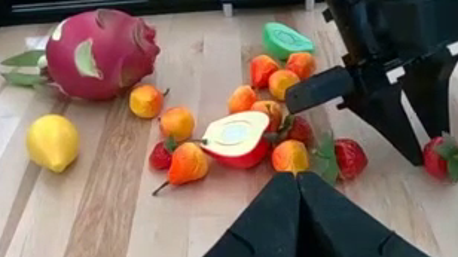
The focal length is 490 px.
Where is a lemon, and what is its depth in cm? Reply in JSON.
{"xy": [52, 131], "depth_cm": 40.2}
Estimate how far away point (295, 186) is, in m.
0.093
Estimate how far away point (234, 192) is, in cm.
38.5
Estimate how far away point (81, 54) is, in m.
0.441
